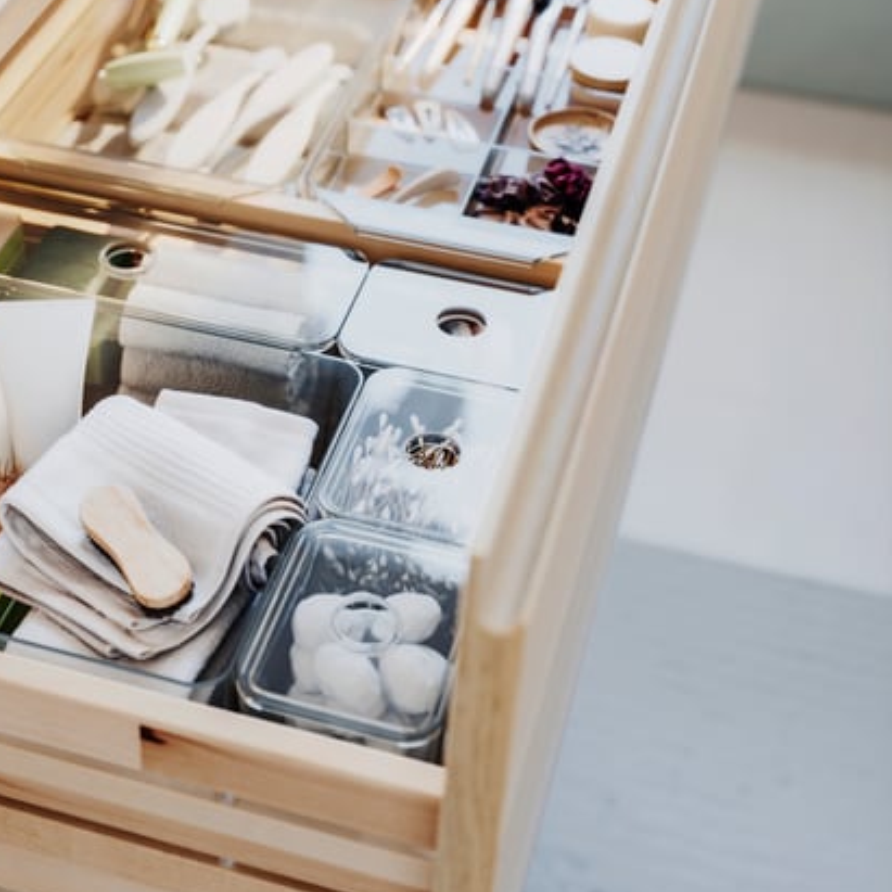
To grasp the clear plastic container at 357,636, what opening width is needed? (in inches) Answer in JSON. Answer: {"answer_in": 4.2}
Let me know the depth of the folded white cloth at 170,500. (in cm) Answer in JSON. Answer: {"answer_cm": 145.3}
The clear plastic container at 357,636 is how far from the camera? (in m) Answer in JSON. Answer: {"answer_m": 1.387}
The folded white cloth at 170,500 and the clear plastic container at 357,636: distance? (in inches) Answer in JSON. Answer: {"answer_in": 5.2}
